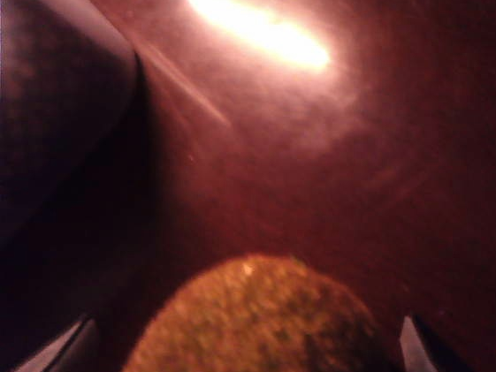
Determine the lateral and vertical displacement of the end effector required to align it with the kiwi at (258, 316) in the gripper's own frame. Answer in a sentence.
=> The move is 0.4 cm right and 2.0 cm up.
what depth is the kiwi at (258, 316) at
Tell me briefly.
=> 7.3 cm.
